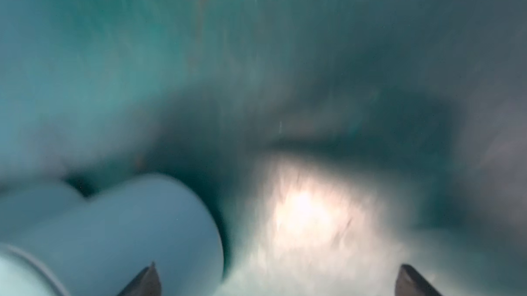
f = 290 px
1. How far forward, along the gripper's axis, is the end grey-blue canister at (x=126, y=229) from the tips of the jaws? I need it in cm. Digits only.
3.1
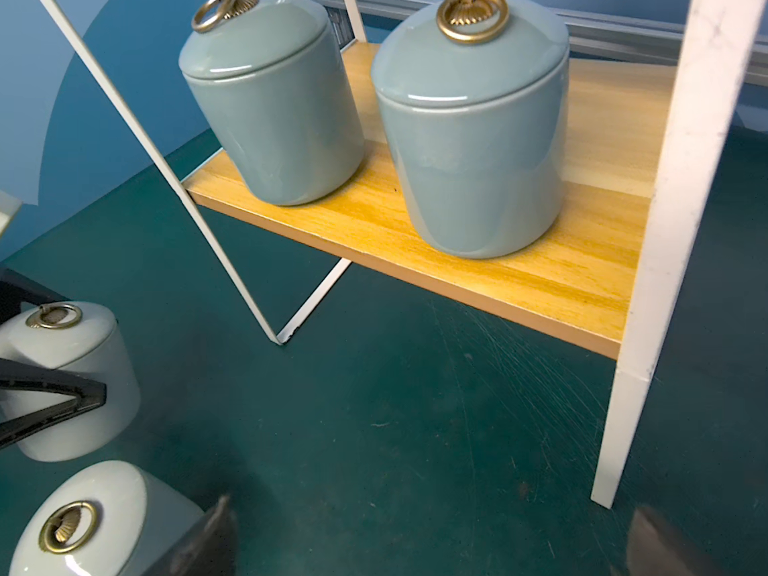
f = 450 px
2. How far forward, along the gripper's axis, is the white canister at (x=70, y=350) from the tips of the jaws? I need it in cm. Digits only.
16.4
